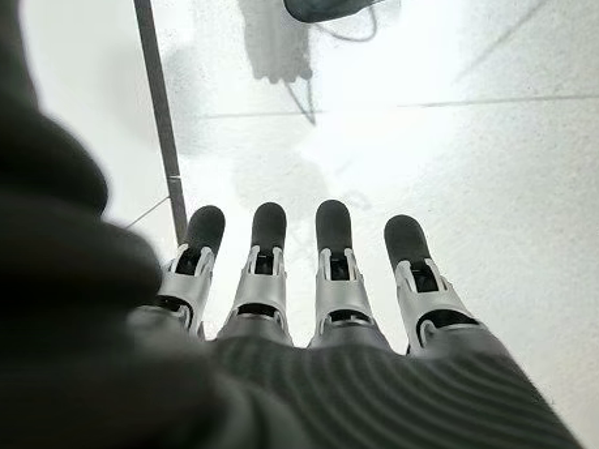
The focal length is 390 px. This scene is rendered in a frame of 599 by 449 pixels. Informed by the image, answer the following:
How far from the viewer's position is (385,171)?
56.5 centimetres

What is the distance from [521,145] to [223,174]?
41.3 centimetres

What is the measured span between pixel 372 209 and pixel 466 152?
146 millimetres

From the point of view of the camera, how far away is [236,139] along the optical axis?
57.1 cm

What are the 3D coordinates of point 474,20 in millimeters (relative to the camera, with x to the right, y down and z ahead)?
(214, -252, 494)

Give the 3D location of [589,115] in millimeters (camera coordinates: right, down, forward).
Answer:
(363, -137, 516)

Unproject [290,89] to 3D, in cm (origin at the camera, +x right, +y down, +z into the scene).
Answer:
(-1.3, -18.9, 54.1)

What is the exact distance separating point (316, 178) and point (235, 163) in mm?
125

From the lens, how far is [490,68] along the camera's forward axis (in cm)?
51.0

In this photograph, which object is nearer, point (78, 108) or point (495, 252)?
point (78, 108)

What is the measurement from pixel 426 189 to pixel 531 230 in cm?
15.6

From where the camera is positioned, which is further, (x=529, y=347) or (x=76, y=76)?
(x=529, y=347)

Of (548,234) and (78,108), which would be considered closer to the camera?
(78,108)

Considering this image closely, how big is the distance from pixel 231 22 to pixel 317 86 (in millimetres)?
145

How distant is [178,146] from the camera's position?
1.902ft

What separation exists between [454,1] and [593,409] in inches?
25.79

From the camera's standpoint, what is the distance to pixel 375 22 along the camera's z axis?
1.653 ft

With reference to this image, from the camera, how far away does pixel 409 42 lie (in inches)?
20.01

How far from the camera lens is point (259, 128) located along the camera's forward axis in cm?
56.3

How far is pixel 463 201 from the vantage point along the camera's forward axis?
0.568 metres

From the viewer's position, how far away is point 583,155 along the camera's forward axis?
53.3 cm
